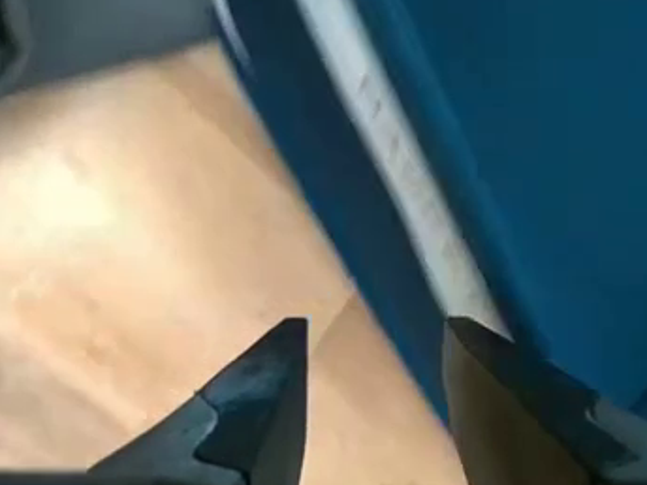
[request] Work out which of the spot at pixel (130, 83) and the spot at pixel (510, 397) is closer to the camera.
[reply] the spot at pixel (510, 397)
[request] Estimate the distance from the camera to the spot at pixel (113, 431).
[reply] 19.3 centimeters
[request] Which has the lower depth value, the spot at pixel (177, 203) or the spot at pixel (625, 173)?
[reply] the spot at pixel (177, 203)
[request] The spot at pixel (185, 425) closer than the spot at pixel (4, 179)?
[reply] yep
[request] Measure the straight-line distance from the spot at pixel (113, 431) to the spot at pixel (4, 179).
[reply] 8.5 centimeters
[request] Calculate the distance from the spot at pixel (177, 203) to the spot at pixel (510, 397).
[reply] 14.7 centimeters
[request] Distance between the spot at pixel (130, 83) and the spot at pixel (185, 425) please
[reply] 15.8 centimeters
